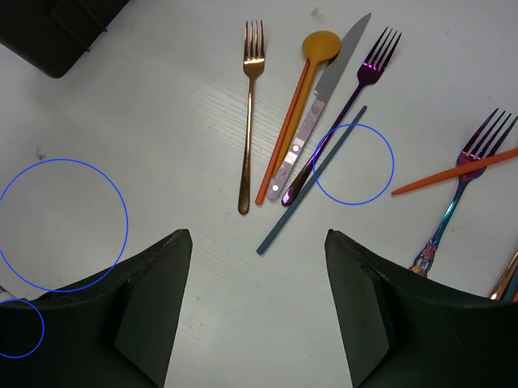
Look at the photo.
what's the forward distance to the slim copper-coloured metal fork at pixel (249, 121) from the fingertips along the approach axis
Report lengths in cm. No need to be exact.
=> ~20 cm
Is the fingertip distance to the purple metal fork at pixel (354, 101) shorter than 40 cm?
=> yes
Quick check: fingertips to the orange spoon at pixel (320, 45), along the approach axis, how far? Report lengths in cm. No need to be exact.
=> ~26 cm
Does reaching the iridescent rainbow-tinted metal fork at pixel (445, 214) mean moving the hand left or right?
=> right
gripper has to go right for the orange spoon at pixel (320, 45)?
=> yes
